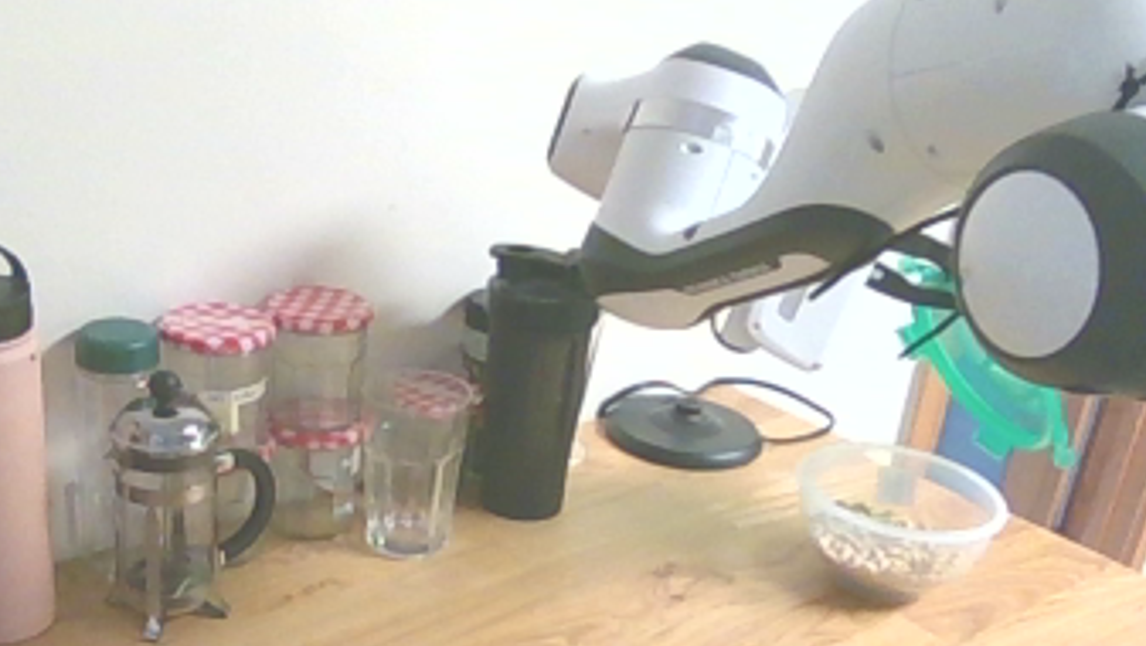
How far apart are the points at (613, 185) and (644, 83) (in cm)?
7.0
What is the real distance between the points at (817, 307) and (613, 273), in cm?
22.6
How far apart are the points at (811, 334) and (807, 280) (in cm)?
27.8
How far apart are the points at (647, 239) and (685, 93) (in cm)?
9.6
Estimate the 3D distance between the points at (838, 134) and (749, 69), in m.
0.224
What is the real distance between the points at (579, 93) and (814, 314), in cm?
23.9
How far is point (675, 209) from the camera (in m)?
0.822
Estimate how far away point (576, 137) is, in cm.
90.6
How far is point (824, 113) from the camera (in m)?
0.623
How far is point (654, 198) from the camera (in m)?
0.825
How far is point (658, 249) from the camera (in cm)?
79.0
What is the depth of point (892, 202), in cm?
64.5
